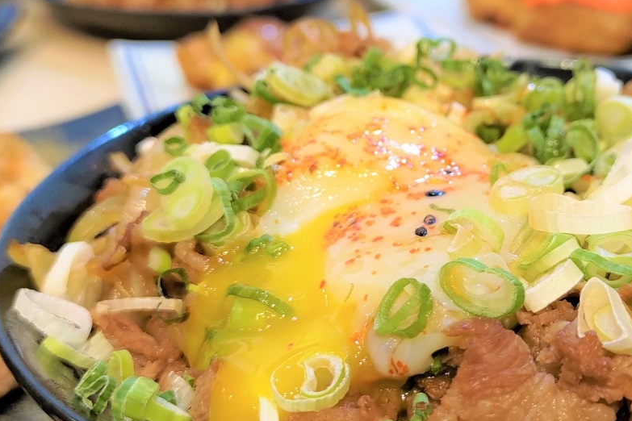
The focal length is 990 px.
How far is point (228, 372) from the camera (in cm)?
20.9
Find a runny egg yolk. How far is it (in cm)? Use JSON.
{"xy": [335, 264], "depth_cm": 22.4}
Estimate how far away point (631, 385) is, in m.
0.194
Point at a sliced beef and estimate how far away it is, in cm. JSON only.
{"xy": [517, 393], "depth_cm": 19.5}
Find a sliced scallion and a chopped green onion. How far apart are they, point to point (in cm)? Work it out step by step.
Sliced scallion: at (481, 288), depth ≈ 20.7 cm
Chopped green onion: at (578, 215), depth ≈ 22.2 cm
Difference across the image ≈ 2.9 cm
Depth difference = 22.2 - 20.7 = 1.5 cm
Distance = √(difference across the image² + depth difference²) = √(2.9² + 1.5²) = 3.3 cm
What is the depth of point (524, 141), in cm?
28.2
